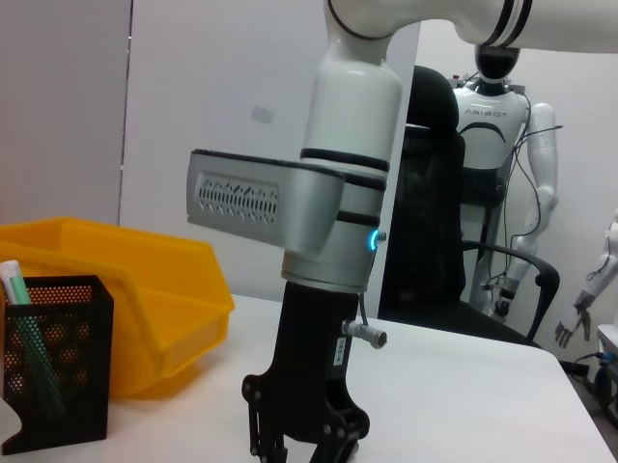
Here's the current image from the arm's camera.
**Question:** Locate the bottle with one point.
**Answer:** Not in the image.

